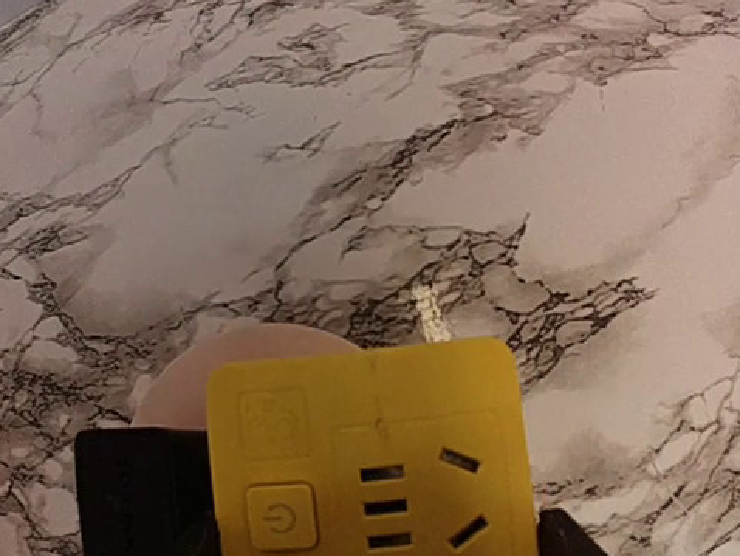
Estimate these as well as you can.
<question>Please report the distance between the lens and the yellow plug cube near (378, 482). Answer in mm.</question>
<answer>88mm</answer>
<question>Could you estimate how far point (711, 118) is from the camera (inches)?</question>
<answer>7.9in</answer>
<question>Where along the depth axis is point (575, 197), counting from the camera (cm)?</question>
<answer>19.7cm</answer>
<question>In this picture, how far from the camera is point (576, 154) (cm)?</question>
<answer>20.3cm</answer>
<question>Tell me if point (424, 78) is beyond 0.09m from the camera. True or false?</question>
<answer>true</answer>
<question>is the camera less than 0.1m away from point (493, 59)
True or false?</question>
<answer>false</answer>
